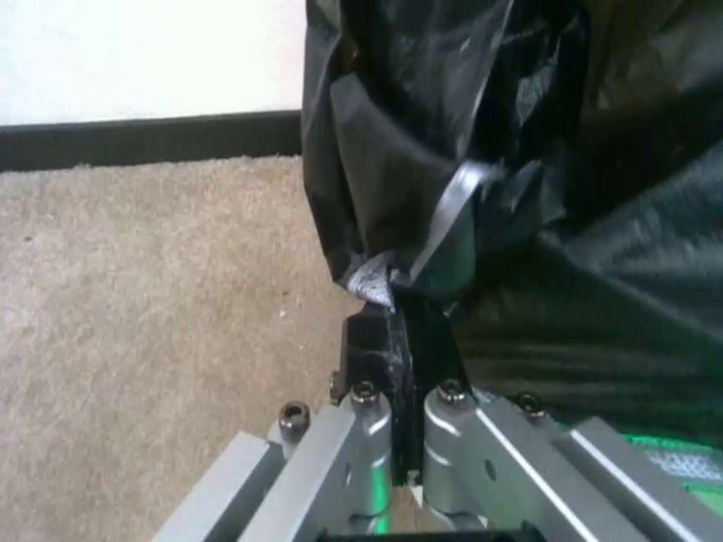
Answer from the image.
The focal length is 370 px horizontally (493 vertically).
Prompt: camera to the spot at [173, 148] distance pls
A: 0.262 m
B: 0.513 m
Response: B

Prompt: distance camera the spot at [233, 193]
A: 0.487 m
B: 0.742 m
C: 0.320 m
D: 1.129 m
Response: A

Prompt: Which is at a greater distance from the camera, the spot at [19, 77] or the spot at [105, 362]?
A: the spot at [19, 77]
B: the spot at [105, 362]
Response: A

